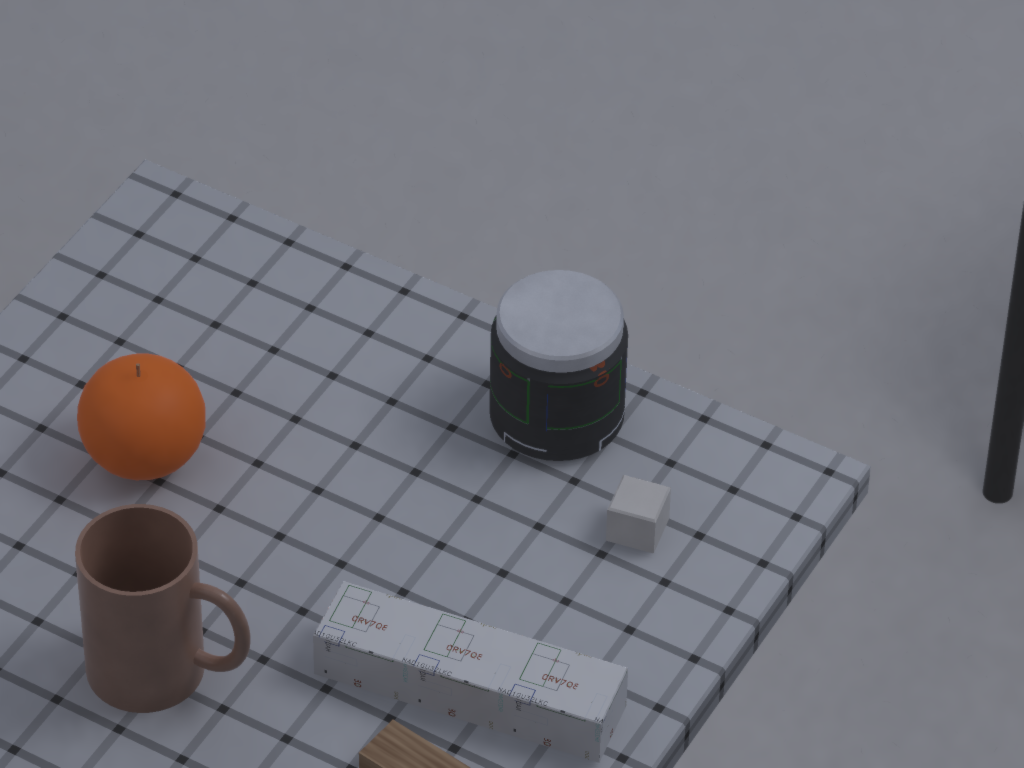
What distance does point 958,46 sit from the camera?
4.288 meters

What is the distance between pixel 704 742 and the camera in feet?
11.991

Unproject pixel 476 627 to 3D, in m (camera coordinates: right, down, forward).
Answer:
(-0.022, 0.151, 2.605)

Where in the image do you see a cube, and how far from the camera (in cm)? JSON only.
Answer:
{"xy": [638, 514], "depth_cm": 268.0}

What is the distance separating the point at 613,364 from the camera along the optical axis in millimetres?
2706

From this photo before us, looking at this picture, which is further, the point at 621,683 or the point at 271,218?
the point at 271,218

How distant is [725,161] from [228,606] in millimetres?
1700

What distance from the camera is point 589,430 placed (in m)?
2.733

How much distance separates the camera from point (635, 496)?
269.1cm

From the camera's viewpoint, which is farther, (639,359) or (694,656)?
(639,359)

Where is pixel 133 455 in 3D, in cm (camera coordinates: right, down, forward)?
(-24.2, 4.6, 269.1)

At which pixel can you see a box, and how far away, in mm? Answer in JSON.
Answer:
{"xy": [470, 671], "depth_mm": 2580}

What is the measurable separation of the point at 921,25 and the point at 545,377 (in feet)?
5.582

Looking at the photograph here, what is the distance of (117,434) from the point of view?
268.7 centimetres

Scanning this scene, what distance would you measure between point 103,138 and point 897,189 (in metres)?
0.788

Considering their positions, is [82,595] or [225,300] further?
[225,300]

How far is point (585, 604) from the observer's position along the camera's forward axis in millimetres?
2670

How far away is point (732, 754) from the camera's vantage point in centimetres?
364.6

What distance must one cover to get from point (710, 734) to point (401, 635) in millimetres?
1099
